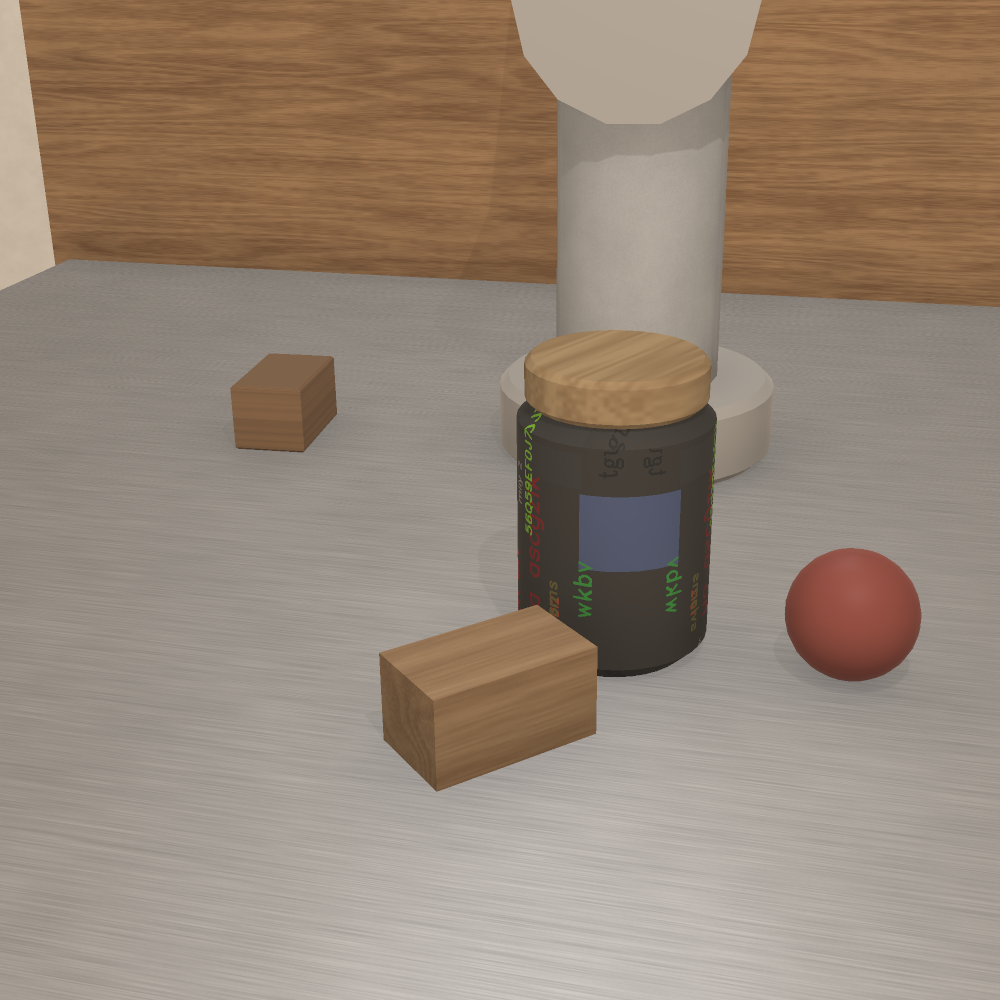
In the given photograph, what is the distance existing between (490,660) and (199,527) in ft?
0.680

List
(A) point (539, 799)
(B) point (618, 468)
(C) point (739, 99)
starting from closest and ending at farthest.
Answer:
(A) point (539, 799) → (B) point (618, 468) → (C) point (739, 99)

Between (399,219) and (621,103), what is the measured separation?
0.409m

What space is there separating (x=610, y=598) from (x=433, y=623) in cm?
8.0

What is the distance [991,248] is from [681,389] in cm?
50.7

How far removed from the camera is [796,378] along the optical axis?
749mm

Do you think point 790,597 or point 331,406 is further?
point 331,406

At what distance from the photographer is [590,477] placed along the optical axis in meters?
0.433

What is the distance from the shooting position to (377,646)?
0.487 metres

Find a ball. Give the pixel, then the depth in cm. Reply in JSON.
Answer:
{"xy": [853, 614], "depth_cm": 43.8}

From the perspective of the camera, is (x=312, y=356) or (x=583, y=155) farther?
(x=312, y=356)

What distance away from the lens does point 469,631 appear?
433mm

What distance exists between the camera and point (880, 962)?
34.1 cm

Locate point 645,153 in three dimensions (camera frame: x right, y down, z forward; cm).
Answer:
(5.9, -14.0, 57.5)

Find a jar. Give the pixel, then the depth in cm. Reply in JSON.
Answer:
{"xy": [618, 493], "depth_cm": 43.4}

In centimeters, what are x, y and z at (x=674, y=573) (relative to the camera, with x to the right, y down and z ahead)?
(5.5, 2.3, 45.0)

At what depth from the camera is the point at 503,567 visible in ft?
1.782

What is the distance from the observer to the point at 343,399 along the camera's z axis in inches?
28.61

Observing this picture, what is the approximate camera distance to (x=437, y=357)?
0.791m
